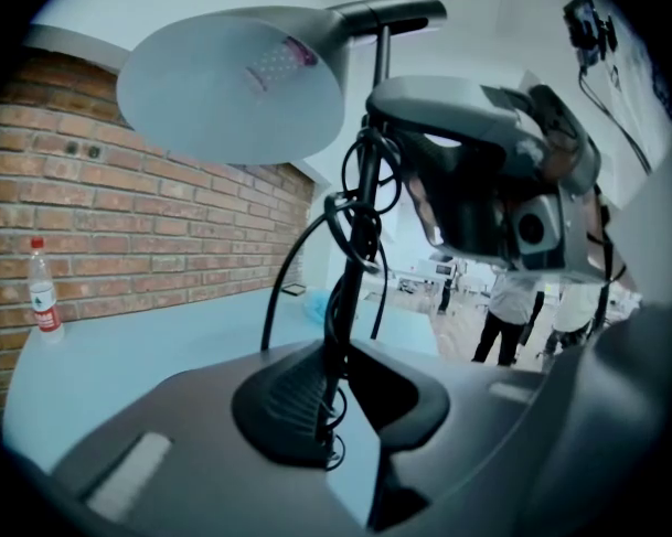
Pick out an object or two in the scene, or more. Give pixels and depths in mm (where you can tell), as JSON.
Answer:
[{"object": "cord", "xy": [280, 281]}, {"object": "thin stem", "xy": [352, 270], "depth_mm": 103}]

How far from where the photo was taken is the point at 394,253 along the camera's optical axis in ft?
15.071

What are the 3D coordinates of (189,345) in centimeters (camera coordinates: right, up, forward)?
(-35.1, -19.1, 30.2)

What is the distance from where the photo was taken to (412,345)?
0.492 metres

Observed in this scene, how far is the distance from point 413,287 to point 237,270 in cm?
494.4

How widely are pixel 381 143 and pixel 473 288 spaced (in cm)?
532.9

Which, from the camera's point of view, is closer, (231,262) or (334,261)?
(231,262)

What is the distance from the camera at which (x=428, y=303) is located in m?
3.724

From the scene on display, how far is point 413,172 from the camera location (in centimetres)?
8.7

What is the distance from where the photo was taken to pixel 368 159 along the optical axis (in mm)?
93

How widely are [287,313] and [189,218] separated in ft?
1.596

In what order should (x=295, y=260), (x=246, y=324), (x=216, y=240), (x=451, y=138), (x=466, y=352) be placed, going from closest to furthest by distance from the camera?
(x=451, y=138)
(x=246, y=324)
(x=216, y=240)
(x=295, y=260)
(x=466, y=352)

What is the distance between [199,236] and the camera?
0.479 metres

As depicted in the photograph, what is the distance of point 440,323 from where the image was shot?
2569mm

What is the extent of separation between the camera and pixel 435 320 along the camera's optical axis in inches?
106.34

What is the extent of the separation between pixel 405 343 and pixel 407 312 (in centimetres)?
31.9

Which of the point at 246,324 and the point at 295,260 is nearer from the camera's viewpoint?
the point at 246,324

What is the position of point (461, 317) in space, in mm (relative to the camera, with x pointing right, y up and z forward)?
(2642, -1040, 2983)
